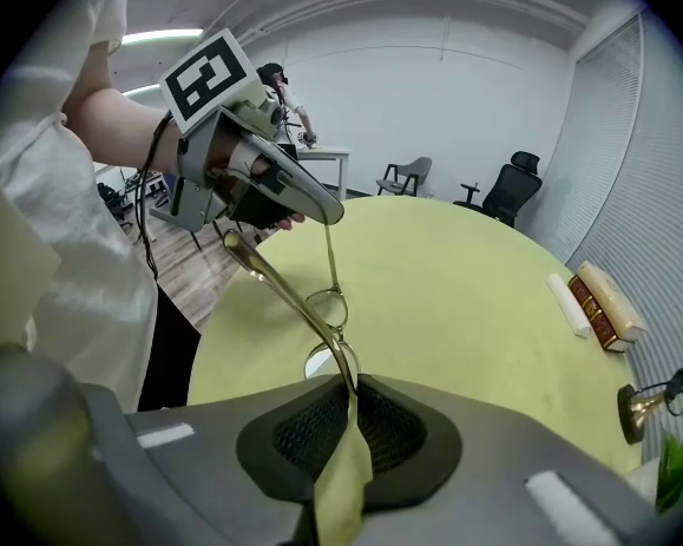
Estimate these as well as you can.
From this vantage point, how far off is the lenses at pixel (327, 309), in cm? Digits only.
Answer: 21.2
